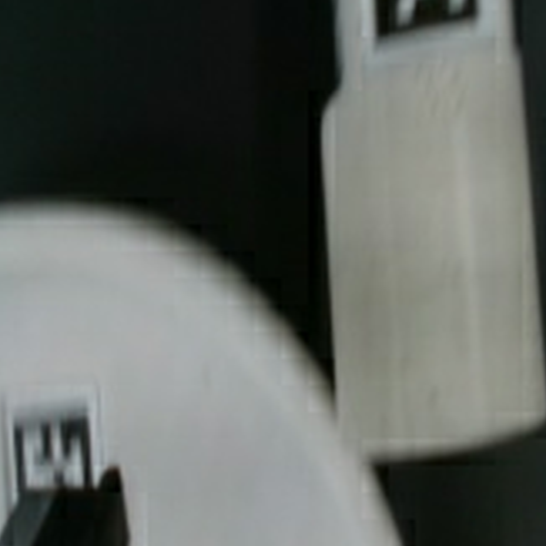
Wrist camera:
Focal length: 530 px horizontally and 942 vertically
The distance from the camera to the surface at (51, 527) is 3 in.
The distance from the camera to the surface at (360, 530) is 5 in.
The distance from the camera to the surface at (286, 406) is 5 in.
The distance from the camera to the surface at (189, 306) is 5 in.
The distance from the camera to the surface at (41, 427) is 6 in.
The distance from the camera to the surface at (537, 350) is 4 in.
